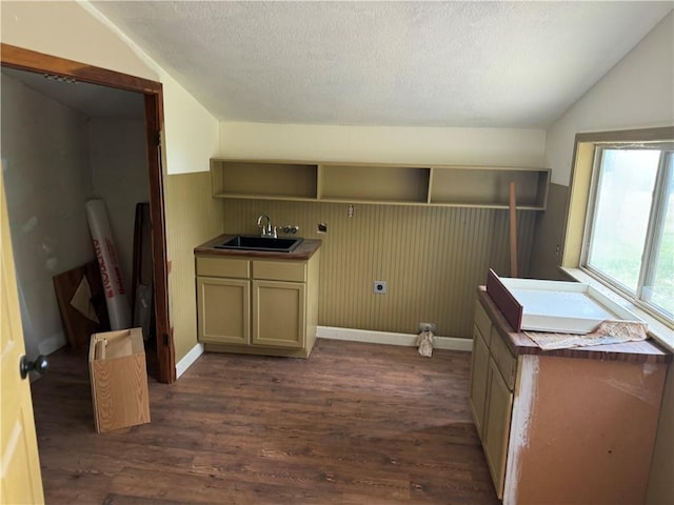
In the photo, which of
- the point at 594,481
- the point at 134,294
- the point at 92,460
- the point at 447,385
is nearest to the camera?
the point at 594,481

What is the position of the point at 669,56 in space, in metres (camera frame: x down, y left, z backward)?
(-0.84, -1.42, -1.95)

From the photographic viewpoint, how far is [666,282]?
205cm

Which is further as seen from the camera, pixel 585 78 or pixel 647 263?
pixel 585 78

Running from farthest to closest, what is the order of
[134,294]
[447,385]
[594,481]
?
[134,294] > [447,385] > [594,481]

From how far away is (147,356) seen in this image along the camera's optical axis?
357 centimetres

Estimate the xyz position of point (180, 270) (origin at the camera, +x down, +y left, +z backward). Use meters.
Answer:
(0.13, 1.09, -3.18)

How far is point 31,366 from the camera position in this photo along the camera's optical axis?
4.41ft

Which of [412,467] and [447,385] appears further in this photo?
[447,385]

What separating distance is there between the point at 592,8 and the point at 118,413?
316 cm

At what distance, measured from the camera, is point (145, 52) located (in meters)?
2.60

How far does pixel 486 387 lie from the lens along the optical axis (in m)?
2.38

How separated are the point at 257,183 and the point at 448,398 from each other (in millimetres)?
2242

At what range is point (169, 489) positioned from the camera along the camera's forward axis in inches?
85.6

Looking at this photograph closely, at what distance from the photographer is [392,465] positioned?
7.82 feet

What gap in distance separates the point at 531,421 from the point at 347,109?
236 centimetres

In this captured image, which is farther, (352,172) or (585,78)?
(352,172)

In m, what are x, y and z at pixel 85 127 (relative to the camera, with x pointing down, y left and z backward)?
(-1.02, 2.06, -3.74)

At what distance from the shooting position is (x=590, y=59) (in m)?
2.40

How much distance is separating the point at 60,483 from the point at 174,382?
100cm

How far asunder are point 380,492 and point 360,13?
7.49 feet

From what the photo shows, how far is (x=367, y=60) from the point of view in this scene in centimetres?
257

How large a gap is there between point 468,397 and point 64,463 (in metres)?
2.37
